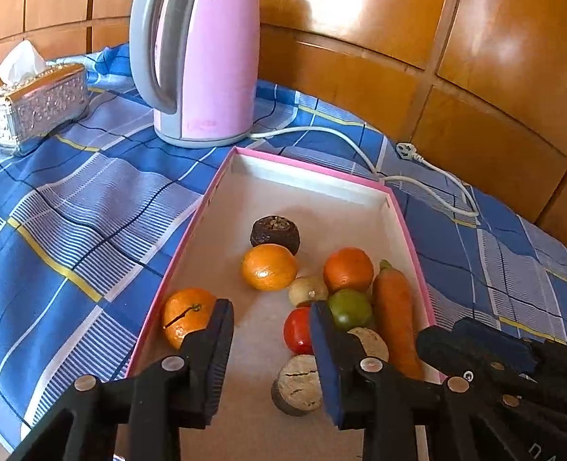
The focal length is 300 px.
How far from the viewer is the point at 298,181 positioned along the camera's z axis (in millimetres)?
325

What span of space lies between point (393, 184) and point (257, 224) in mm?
219

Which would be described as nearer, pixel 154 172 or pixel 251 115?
pixel 154 172

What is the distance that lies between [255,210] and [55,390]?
0.230m

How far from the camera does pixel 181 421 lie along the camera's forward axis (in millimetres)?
65

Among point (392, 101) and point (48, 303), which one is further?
point (392, 101)

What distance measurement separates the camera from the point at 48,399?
11.1 centimetres

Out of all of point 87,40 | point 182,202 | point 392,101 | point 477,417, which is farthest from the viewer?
point 87,40

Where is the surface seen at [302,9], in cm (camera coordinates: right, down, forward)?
(3.8, -37.9, 40.4)

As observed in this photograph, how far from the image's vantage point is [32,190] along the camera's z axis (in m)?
0.230

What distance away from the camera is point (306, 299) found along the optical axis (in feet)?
0.643

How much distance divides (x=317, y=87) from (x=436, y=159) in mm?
261

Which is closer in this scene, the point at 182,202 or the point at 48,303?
the point at 48,303

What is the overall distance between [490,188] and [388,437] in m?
0.609

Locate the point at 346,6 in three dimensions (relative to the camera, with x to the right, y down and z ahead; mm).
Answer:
(110, -374, 383)

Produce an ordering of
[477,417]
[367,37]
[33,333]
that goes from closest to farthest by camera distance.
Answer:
[477,417], [33,333], [367,37]

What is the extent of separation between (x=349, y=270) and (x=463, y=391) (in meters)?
0.149

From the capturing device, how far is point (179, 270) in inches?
7.43

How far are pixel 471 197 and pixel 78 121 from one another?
2.200 feet

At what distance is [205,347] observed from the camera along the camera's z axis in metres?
0.087

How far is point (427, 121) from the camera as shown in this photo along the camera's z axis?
46.7 cm

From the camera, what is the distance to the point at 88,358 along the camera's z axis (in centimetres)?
14.2

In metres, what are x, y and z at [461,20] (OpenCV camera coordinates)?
(0.305, -0.349, 0.333)
